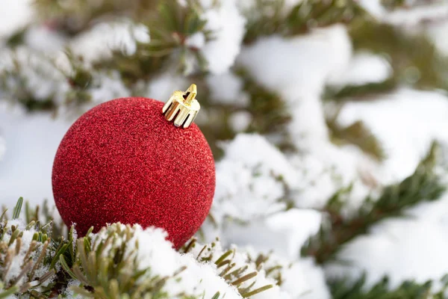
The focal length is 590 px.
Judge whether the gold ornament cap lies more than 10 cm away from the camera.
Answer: yes
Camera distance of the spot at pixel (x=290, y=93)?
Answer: around 32 cm
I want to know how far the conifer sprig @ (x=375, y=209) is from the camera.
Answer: around 29 cm
